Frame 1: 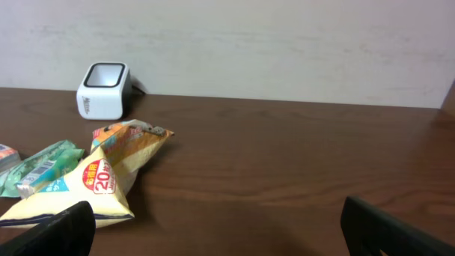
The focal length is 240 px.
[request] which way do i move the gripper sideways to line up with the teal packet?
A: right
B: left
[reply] B
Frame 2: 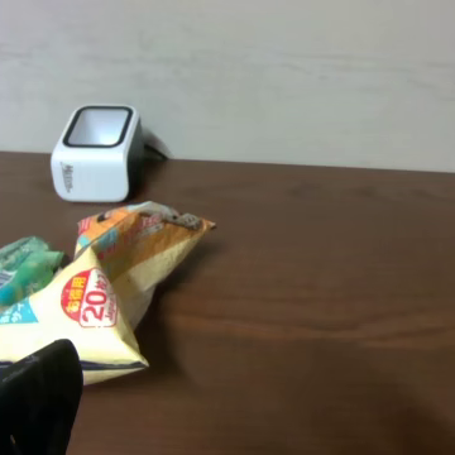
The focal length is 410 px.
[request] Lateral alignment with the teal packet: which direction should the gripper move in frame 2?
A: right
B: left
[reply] B
